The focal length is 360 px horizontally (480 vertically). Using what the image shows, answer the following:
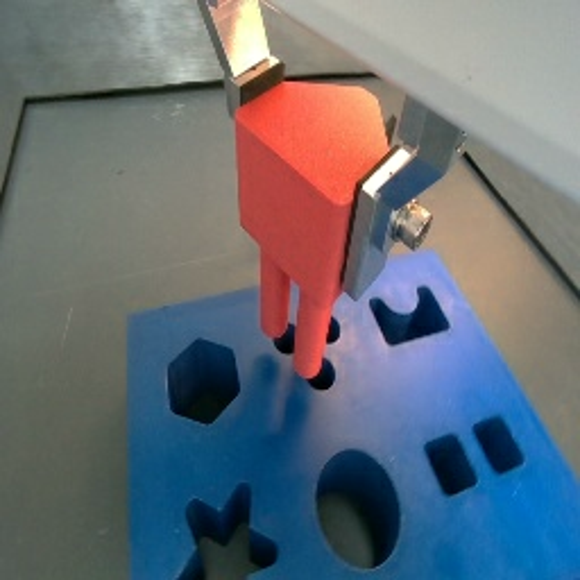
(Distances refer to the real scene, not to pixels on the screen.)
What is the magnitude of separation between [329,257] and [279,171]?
1.16 inches

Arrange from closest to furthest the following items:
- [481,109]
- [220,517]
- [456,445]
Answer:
[481,109]
[220,517]
[456,445]

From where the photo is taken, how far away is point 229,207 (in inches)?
14.30

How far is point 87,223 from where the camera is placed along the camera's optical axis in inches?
13.18

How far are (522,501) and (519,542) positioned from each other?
0.017 meters

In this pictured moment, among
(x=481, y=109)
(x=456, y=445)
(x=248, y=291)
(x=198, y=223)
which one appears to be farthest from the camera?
(x=198, y=223)

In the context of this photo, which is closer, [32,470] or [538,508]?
[538,508]

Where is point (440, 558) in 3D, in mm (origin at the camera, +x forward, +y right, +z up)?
(166, 74, -94)

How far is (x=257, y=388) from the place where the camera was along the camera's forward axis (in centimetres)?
20.4

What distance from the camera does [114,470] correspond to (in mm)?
222

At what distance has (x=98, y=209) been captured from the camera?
34.5 cm

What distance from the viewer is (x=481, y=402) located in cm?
21.1

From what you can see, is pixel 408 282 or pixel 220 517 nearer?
pixel 220 517

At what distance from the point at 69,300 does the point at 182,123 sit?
22.8 centimetres

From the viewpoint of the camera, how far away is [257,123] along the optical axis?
12.8 centimetres

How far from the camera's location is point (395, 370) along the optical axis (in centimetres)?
21.8

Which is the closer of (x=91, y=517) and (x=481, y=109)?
(x=481, y=109)

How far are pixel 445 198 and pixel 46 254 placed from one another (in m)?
0.408

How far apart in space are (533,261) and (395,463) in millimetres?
275

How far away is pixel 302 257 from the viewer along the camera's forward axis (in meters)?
0.138

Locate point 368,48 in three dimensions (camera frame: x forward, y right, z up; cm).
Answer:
(8.1, 1.9, 4.2)

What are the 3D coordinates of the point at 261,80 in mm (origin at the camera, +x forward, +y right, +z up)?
(133, -8, 60)

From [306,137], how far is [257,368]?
0.115 meters
